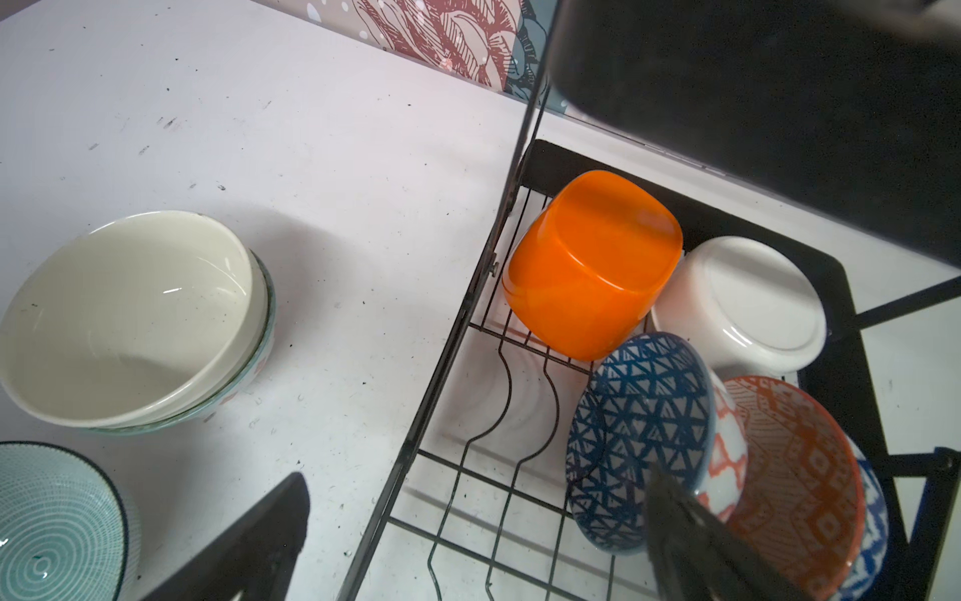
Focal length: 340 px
For someone facing the lens head-on, which arm, right or left, would have to reach across their body to touch the cream bowl near (130, 312)?
a. right b. left
b
Could the gripper sweep through the whole right half of the photo and hit the part of the teal-edged bowl near (263, 348)?
a. no b. yes
a
